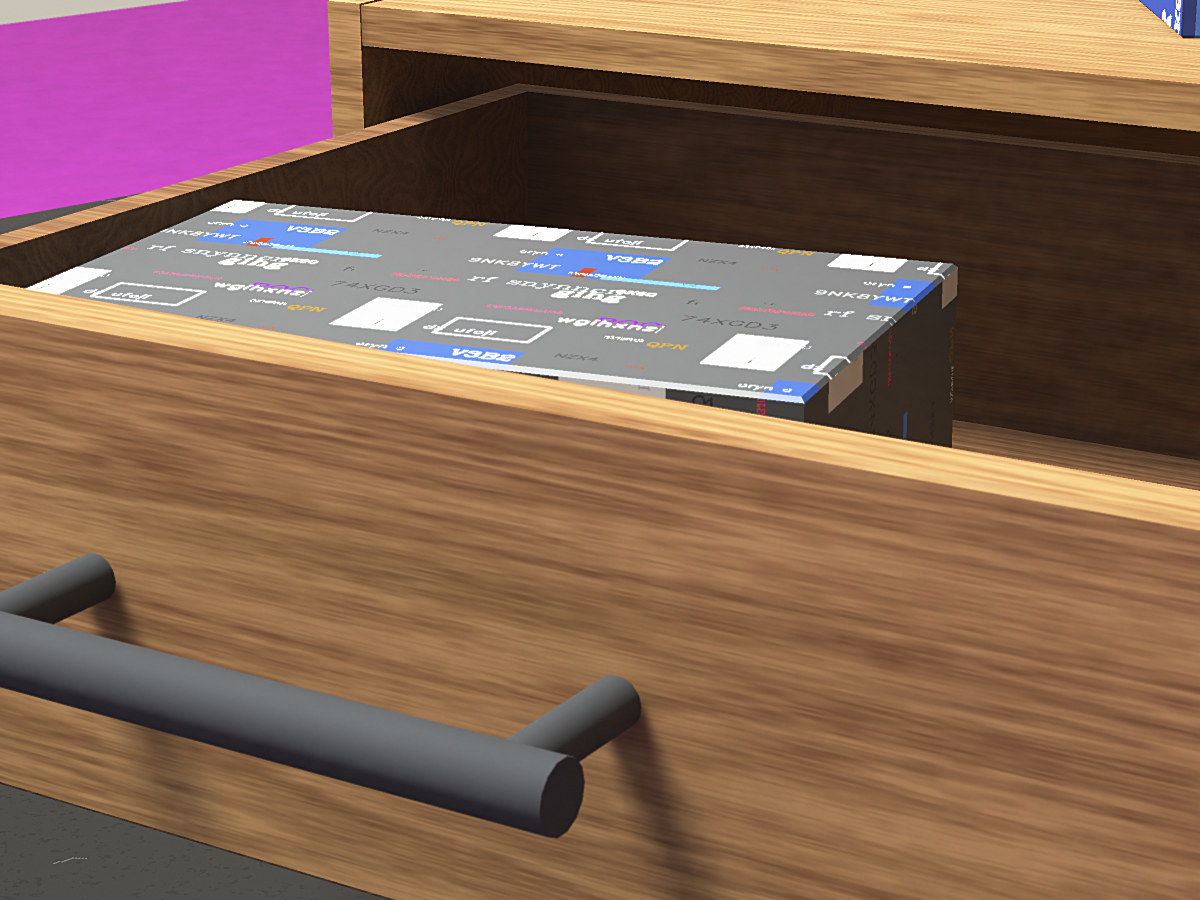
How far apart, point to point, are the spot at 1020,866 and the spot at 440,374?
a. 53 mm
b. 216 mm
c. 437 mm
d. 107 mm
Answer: d
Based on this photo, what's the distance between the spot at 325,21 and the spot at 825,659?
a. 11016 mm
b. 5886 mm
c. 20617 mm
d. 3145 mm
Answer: b
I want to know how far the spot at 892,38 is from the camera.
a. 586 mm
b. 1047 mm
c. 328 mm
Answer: a
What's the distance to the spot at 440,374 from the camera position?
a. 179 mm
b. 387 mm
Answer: b
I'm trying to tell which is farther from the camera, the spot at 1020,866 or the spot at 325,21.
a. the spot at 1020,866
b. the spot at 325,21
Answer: b
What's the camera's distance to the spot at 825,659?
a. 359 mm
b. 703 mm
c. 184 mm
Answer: a
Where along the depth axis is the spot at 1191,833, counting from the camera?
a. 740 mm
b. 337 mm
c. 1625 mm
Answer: b
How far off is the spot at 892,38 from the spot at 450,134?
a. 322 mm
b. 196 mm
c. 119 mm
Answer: c
